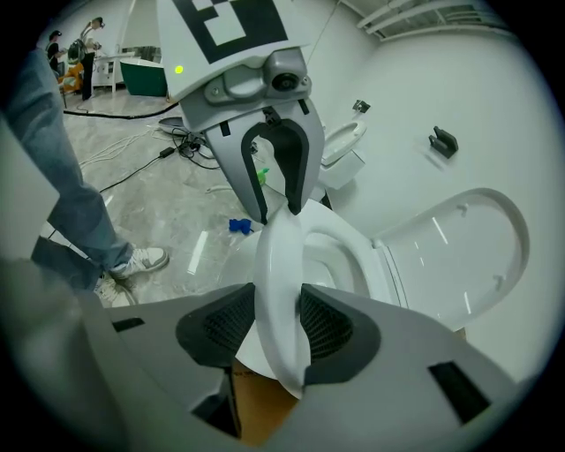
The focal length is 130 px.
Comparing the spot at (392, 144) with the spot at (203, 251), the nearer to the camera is the spot at (203, 251).
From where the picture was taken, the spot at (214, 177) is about 909 mm away.
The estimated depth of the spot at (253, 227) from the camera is 823 mm.
